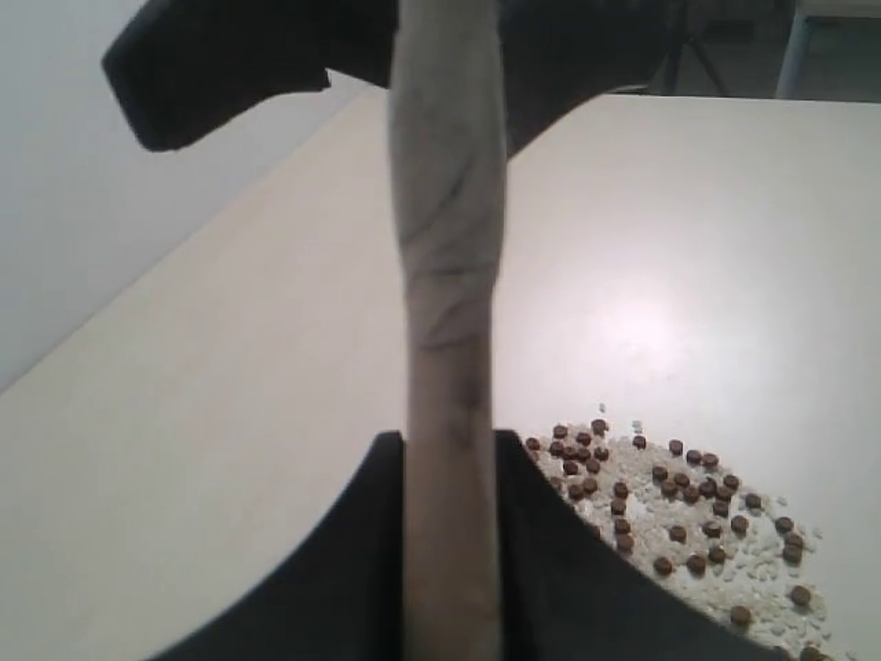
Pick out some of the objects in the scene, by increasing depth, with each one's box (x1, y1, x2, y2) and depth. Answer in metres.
- brown round bead: [730, 606, 753, 628]; 0.286 m
- brown round bead: [789, 585, 812, 607]; 0.294 m
- brown round bead: [687, 554, 706, 576]; 0.306 m
- brown round bead: [652, 556, 675, 577]; 0.307 m
- white granule pile: [524, 420, 856, 661]; 0.316 m
- brown round bead: [669, 525, 687, 544]; 0.322 m
- brown round bead: [775, 516, 794, 534]; 0.323 m

